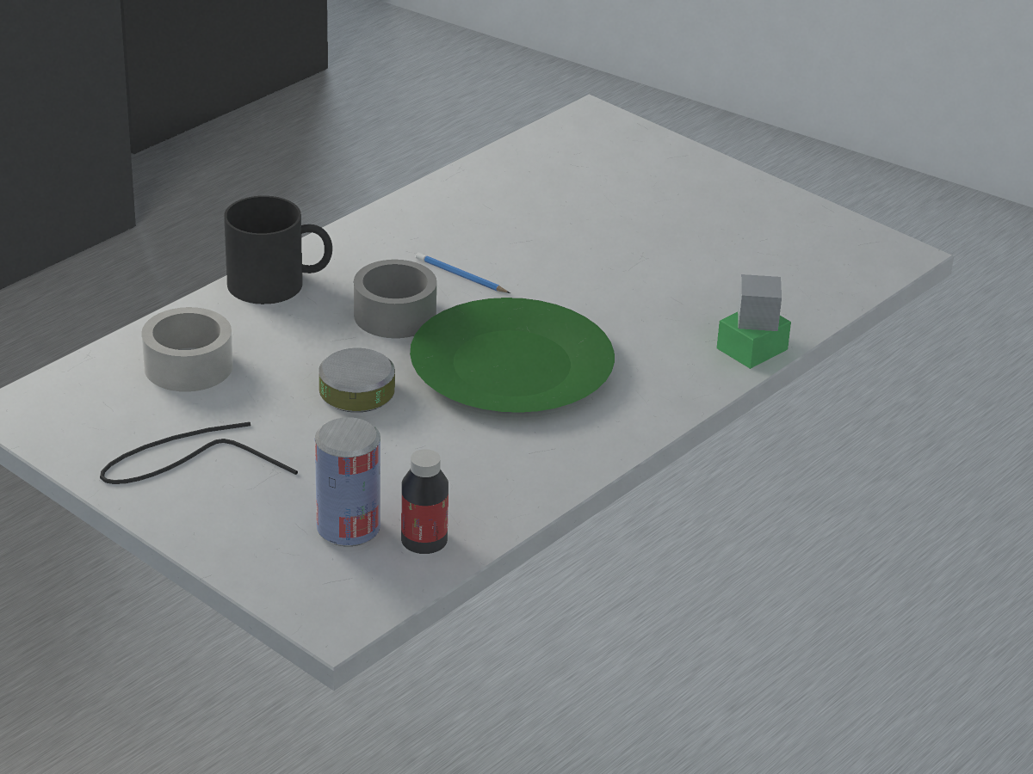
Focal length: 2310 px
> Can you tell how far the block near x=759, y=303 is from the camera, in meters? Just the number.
2.63
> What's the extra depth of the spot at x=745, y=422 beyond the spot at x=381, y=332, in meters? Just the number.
1.50
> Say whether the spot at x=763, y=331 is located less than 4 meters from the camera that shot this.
Yes
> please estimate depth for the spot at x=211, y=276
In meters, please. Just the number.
4.53
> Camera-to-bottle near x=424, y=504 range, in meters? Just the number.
2.33
